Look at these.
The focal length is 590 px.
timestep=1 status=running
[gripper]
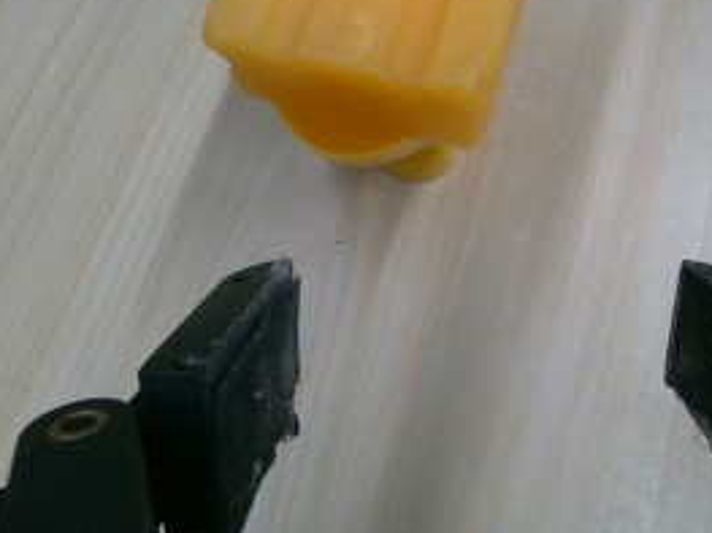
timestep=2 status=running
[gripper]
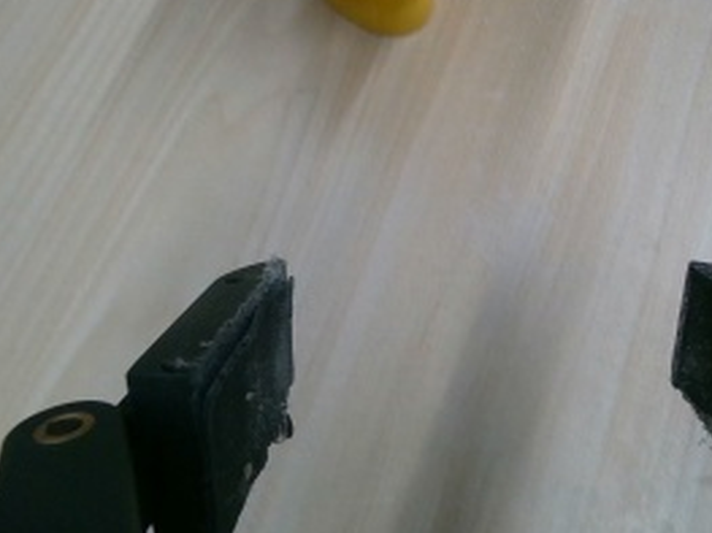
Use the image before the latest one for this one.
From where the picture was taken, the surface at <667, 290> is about 19.1 cm away.
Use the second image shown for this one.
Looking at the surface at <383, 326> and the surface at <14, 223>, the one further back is the surface at <14, 223>.
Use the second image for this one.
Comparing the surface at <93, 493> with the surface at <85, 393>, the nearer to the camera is the surface at <93, 493>.
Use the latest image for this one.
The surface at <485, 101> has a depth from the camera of 19.0 cm.
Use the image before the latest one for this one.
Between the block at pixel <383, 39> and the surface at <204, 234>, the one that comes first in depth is the block at pixel <383, 39>.
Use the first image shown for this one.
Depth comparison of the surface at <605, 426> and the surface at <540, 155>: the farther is the surface at <540, 155>.
